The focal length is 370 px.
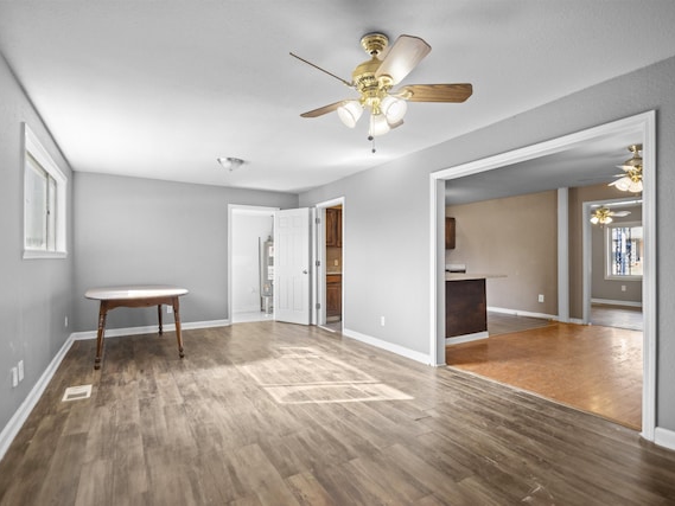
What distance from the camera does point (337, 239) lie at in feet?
23.5

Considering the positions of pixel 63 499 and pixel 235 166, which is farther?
pixel 235 166

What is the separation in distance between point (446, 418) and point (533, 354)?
2.24 metres

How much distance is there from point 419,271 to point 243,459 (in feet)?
8.51

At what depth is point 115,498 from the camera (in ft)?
5.62

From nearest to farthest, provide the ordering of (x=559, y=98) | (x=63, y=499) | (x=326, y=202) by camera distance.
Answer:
(x=63, y=499) → (x=559, y=98) → (x=326, y=202)

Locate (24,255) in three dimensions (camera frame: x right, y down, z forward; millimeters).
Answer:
(-2175, 17, 2541)

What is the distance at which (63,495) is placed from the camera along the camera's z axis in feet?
5.69

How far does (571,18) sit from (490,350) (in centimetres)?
362

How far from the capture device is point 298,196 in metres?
6.85

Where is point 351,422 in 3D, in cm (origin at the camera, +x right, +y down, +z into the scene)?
(10, 117, 252)

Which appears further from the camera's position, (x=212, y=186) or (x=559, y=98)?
(x=212, y=186)

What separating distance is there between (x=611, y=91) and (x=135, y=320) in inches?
233

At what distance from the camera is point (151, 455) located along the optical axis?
82.3 inches

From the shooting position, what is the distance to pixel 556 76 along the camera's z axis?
7.87 ft

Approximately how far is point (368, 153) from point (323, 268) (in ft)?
7.93

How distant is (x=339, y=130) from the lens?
3.45 meters

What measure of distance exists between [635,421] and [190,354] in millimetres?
4122

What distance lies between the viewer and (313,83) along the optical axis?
8.18ft

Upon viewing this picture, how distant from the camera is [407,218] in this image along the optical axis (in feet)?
13.7

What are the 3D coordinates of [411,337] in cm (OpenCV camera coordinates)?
(82, 95, 412)

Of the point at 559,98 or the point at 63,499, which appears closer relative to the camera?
the point at 63,499

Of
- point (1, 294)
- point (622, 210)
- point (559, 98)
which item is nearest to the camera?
point (1, 294)
